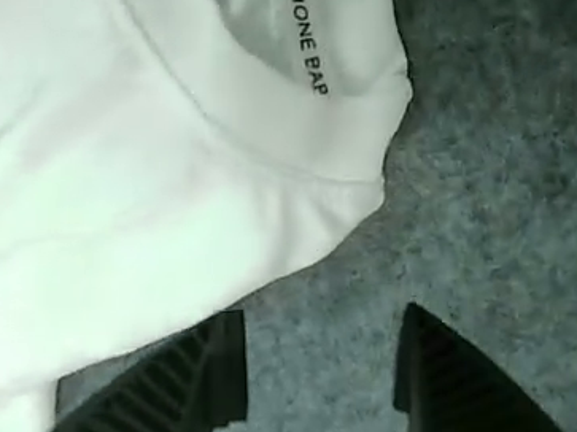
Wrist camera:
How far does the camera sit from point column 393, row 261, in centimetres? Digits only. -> 18.4
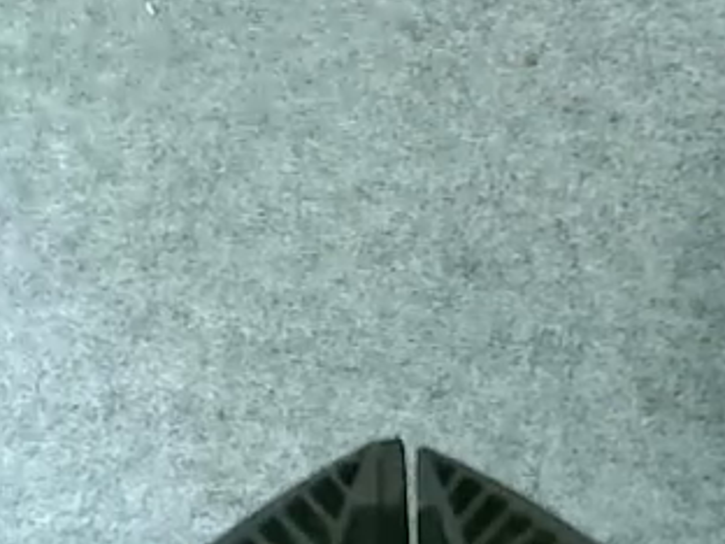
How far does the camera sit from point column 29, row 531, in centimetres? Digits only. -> 30.3
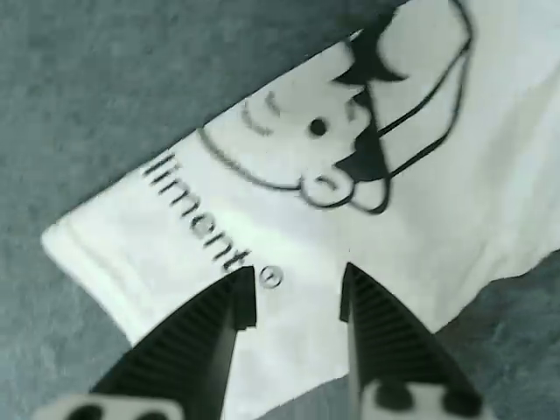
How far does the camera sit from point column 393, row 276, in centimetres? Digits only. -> 21.1
